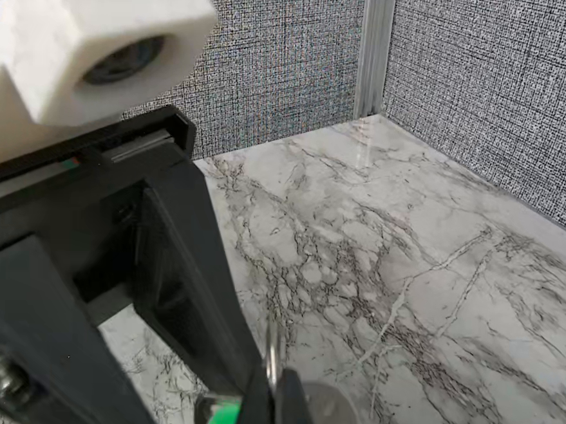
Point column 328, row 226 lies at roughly 0.580 m from the camera.
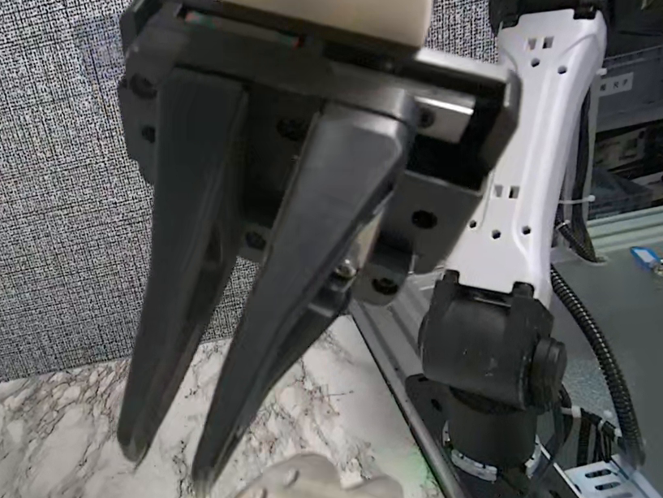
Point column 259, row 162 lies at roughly 0.148 m from the camera.
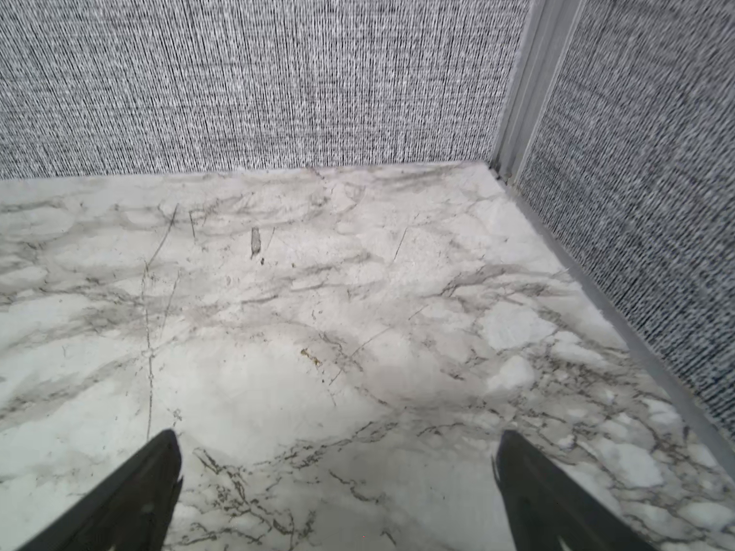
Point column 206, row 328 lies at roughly 0.241 m from the camera.
